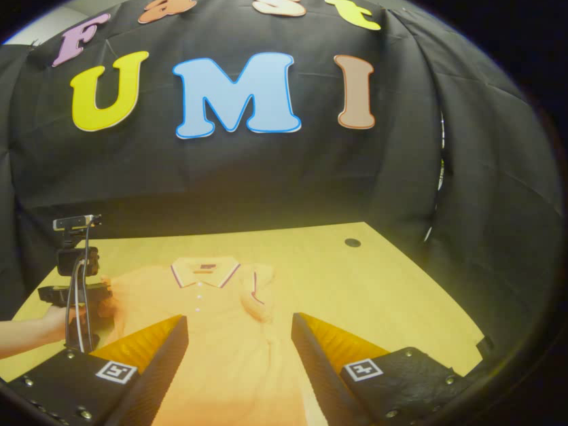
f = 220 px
How far into the scene is the surface at (383, 147), counting from the camera?
Approximately 691 millimeters

I want to know how far the surface at (218, 189) is from the camera.
Approximately 617 millimeters

What is the distance between the surface at (268, 201) and the surface at (217, 259), measured point to point?
Approximately 258 millimeters

Need to know if the surface at (217, 259) is further from the camera than the surface at (268, 201). Yes or no?
No

Report the depth value at the surface at (119, 134).
Approximately 460 millimeters

